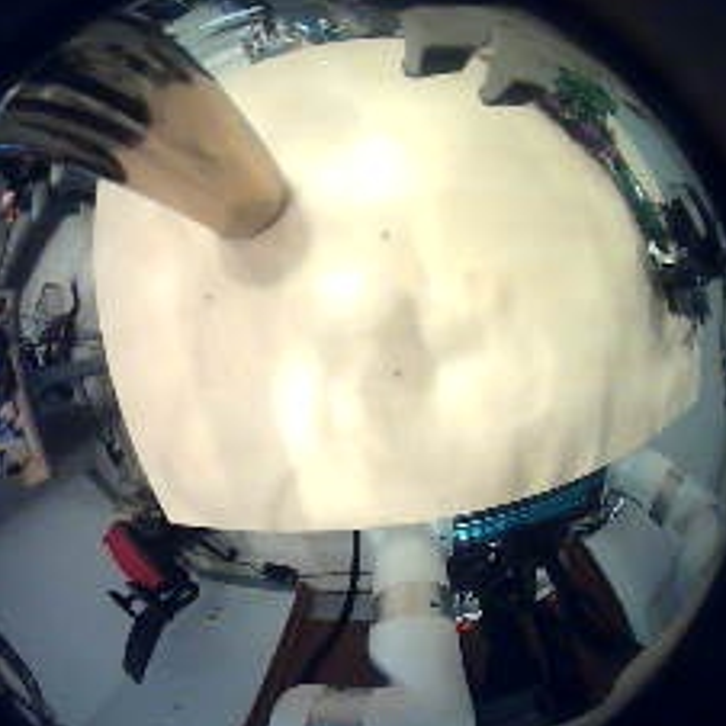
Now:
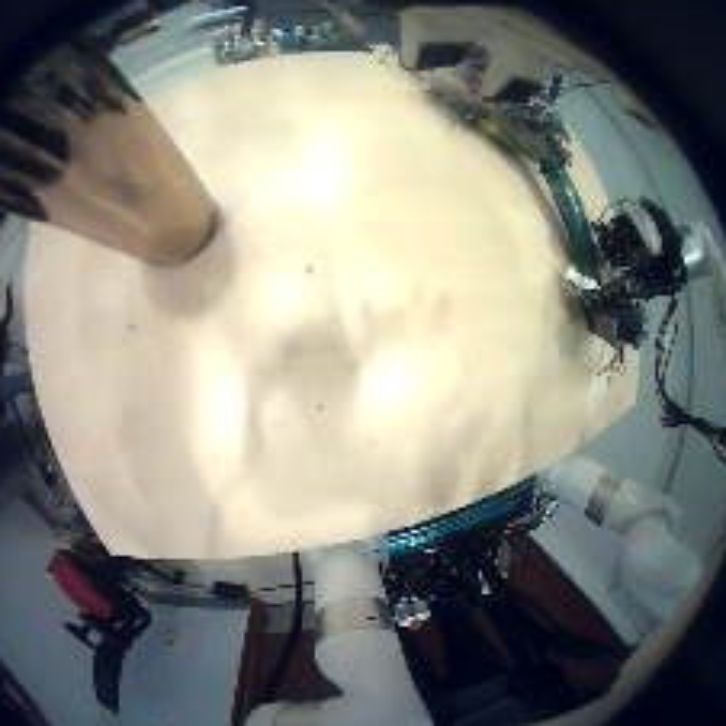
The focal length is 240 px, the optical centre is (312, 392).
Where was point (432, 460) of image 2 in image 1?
[507, 441]
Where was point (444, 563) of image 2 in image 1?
[502, 562]
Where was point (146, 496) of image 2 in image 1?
[214, 467]
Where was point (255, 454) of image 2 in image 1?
[327, 426]
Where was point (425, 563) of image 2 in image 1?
[481, 560]
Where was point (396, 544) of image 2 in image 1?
[461, 533]
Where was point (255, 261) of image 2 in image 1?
[328, 234]
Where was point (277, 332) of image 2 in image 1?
[353, 302]
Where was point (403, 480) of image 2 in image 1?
[477, 461]
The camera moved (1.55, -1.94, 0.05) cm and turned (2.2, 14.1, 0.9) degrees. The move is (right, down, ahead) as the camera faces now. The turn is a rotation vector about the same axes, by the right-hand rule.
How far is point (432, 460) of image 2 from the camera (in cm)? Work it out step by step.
Match in image 1: (507, 441)
Lens distortion: too large to triangulate
Depth ≈ 25.2 cm
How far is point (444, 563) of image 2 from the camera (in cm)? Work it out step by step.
Match in image 1: (502, 562)
Lens distortion: too large to triangulate
Depth ≈ 35.9 cm
